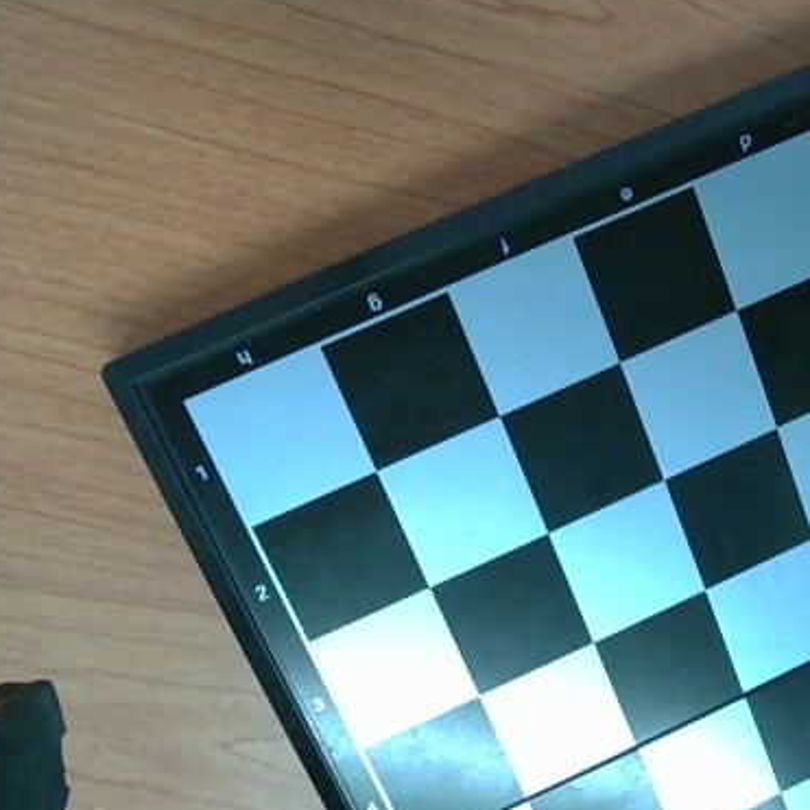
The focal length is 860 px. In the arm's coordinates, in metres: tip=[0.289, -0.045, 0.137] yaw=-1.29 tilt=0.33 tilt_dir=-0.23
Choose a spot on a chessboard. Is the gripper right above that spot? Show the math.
Chessboard: pixel (749, 422)
Spot straight below the gripper: (382, 509)
Offset right in the picture ≈ 0.091 m
Offset up in the picture ≈ 0.019 m
Picture right, in the arm's axes = (cos(yaw), sin(yaw)) = (cos(-1.29), sin(-1.29)) = (0.277, -0.961)
Picture up, in the arm's axes = (-sin(yaw), cos(yaw)) = (0.961, 0.277)
Move = offset right × picture right + offset up × picture up = 0.091 × (0.277, -0.961) + 0.019 × (0.961, 0.277) = (0.043, -0.082) m
New position = tip + move = (0.289, -0.045) + (0.043, -0.082) = (0.332, -0.127) m
Length of the move = √(0.043² + (-0.082)²) = 0.093 m
Lined up (within 0.02 m)? 0.093 ≥ 0.02, so no
